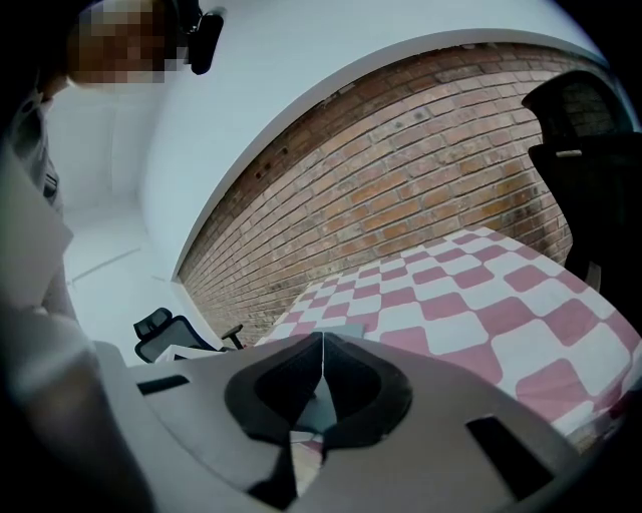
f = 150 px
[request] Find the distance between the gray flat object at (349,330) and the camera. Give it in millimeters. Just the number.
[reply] 320
